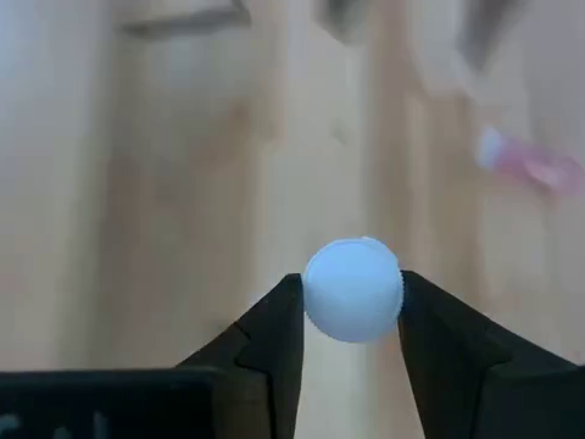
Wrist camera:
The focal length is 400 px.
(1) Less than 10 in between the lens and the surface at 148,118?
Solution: Nope.
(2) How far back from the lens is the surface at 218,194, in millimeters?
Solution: Roughly 342 mm.
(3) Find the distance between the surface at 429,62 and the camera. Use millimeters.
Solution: Roughly 316 mm.
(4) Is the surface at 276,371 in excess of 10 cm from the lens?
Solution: Nope.
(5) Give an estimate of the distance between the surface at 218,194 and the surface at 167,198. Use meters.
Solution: Roughly 0.049 m.
